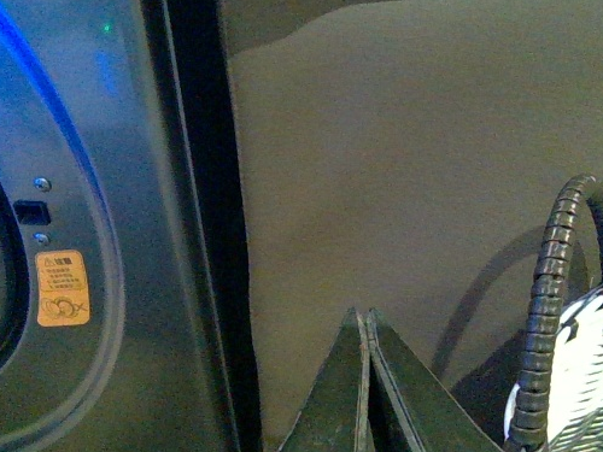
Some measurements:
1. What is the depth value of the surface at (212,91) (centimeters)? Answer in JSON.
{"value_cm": 27.0}
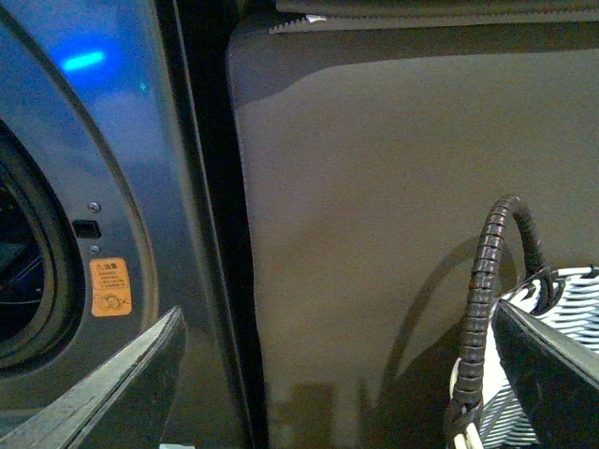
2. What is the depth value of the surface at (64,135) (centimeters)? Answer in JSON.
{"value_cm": 23.8}
